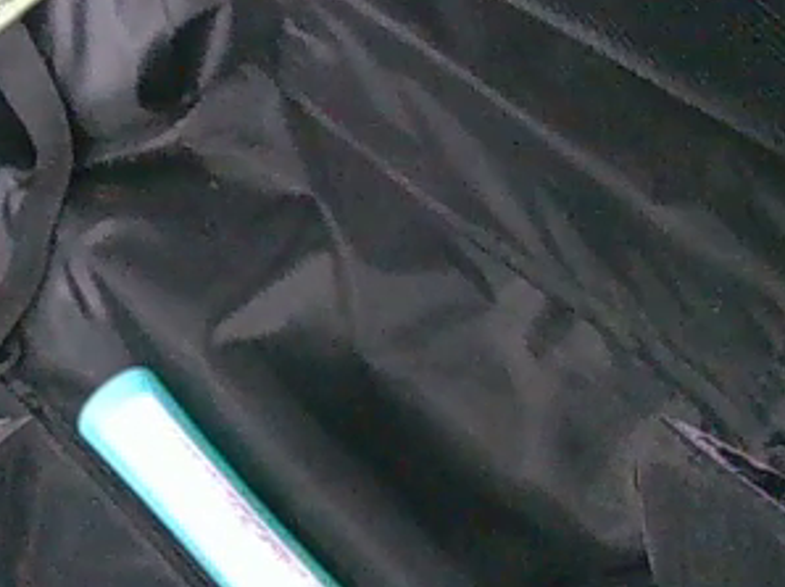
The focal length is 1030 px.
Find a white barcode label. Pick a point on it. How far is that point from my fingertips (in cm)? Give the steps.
Where the fingertips would meet: at (334, 441), depth ≈ 14.9 cm
White barcode label: at (246, 556), depth ≈ 38.8 cm
Ahead = object depth − fingertip depth = 38.8 − 14.9 = 23.9 cm
Right of the fingertips ≈ -3.5 cm
Down from the fingertips ≈ 7.0 cm
Straight-line distance = √(ahead² + right² + down²) = √(23.9² + (-3.5)² + 7.0²) = 25.1 cm
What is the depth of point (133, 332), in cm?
44.5
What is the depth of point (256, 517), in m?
0.394
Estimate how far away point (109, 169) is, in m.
0.481
